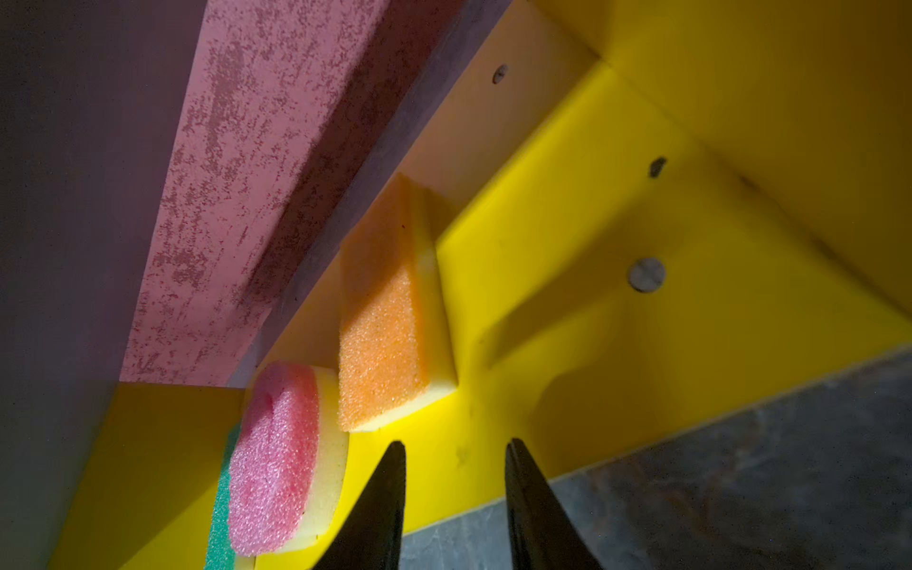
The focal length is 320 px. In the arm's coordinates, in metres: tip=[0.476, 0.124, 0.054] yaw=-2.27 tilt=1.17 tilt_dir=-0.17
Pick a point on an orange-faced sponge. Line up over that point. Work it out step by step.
Orange-faced sponge: pixel (397, 375)
Spot straight below the gripper: (519, 455)
Gap right in the picture ≈ -0.041 m
Gap up in the picture ≈ 0.028 m
Picture right, in the arm's axes = (cos(yaw), sin(yaw)) = (cos(-2.27), sin(-2.27)) = (-0.644, -0.765)
Picture up, in the arm's axes = (-sin(yaw), cos(yaw)) = (0.765, -0.644)
Move = gap right · picture right + gap up · picture up = -0.041 · (-0.644, -0.765) + 0.028 · (0.765, -0.644) = (0.048, 0.013) m
New position = tip + move = (0.476, 0.124) + (0.048, 0.013) = (0.524, 0.137) m
Length of the move = √(0.048² + 0.013²) = 0.050 m
Lined up before moving (within 0.02 m)? 0.050 ≥ 0.02, so no
